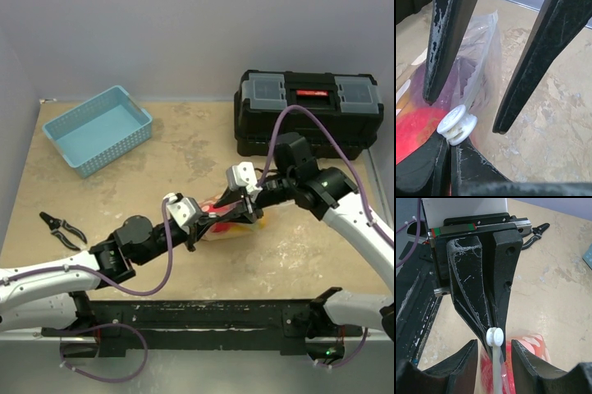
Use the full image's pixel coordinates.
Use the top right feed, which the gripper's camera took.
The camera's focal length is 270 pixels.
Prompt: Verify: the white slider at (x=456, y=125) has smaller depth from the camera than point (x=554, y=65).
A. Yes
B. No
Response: A

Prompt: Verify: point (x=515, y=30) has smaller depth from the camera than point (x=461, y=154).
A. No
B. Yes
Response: A

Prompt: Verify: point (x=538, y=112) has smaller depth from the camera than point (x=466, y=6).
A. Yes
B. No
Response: B

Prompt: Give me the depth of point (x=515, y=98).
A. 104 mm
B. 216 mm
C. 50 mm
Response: A

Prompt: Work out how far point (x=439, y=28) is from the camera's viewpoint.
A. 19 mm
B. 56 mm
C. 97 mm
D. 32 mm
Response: C

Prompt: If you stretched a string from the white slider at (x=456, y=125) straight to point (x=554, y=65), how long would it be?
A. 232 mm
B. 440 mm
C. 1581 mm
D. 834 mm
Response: B

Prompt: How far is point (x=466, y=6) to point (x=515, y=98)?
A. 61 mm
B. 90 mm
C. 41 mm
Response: C

